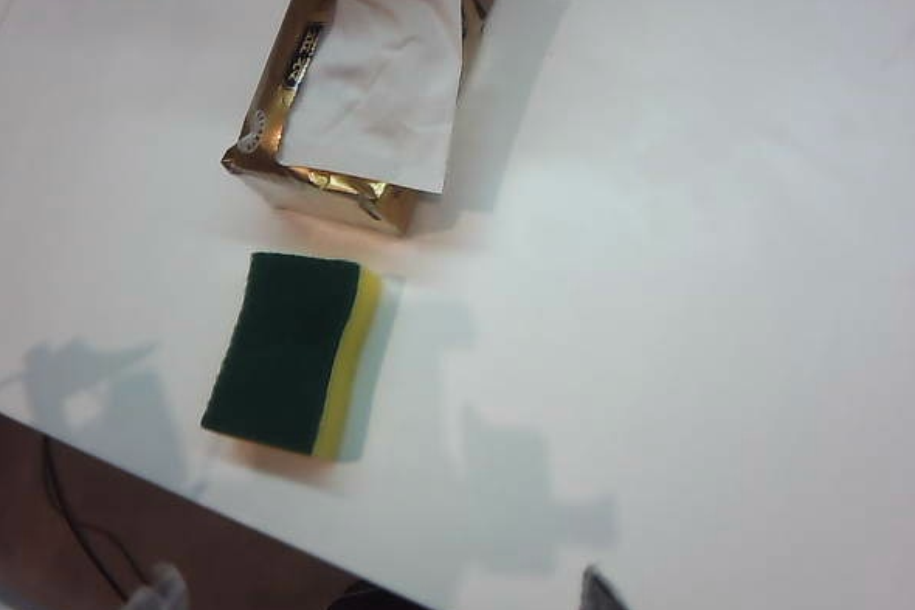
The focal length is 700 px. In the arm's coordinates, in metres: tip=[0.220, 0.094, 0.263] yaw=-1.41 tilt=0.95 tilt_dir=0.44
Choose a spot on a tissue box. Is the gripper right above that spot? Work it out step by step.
Tissue box: at (335, 194)
Where the gripper would land: (636, 569)
Offset right in the picture ≈ -0.130 m
Offset up in the picture ≈ 0.175 m
Picture right, in the arm's axes = (cos(yaw), sin(yaw)) = (cos(-1.41), sin(-1.41)) = (0.160, -0.987)
Picture up, in the arm's axes = (-sin(yaw), cos(yaw)) = (0.987, 0.160)
Move = offset right × picture right + offset up × picture up = -0.130 × (0.160, -0.987) + 0.175 × (0.987, 0.160) = (0.152, 0.156) m
Target = tip + move = (0.220, 0.094) + (0.152, 0.156) = (0.372, 0.250) m
Distance to move = √(0.152² + 0.156²) = 0.218 m
Lined up (within 0.02 m)? 0.218 ≥ 0.02, so no
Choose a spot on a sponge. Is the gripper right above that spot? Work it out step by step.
Sponge: at (290, 365)
Where the gripper would land: (636, 569)
Offset right in the picture ≈ -0.165 m
Offset up in the picture ≈ 0.095 m
Picture right, in the arm's axes = (cos(yaw), sin(yaw)) = (cos(-1.41), sin(-1.41)) = (0.160, -0.987)
Picture up, in the arm's axes = (-sin(yaw), cos(yaw)) = (0.987, 0.160)
Move = offset right × picture right + offset up × picture up = -0.165 × (0.160, -0.987) + 0.095 × (0.987, 0.160) = (0.067, 0.178) m
Target = tip + move = (0.220, 0.094) + (0.067, 0.178) = (0.287, 0.272) m
Distance to move = √(0.067² + 0.178²) = 0.190 m
Lined up (within 0.02 m)? 0.190 ≥ 0.02, so no
